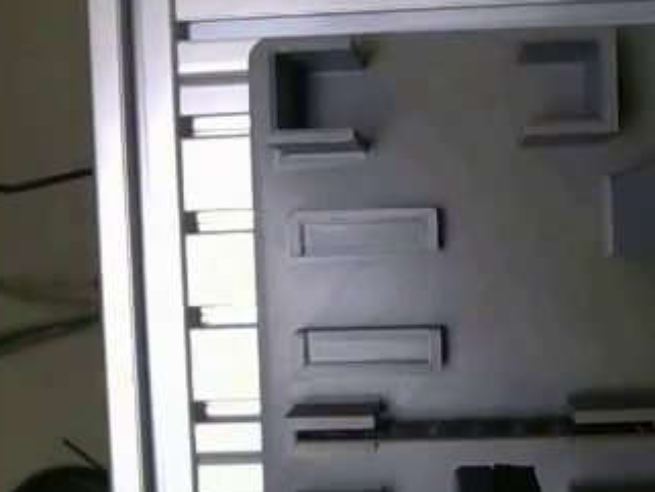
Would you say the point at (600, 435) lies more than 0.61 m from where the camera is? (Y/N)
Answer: N.
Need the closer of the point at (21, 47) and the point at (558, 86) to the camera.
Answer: The point at (558, 86).
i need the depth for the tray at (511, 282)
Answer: 0.316 m.
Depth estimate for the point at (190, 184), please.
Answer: 0.345 m.
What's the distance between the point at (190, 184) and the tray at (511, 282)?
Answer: 0.138 m.
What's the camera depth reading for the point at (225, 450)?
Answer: 0.345 m.
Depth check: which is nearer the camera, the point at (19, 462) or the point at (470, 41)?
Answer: The point at (470, 41).
